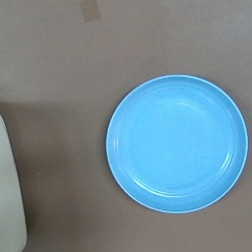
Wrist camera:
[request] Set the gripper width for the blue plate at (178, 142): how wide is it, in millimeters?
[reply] 200
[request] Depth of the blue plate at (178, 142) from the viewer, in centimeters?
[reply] 56.7
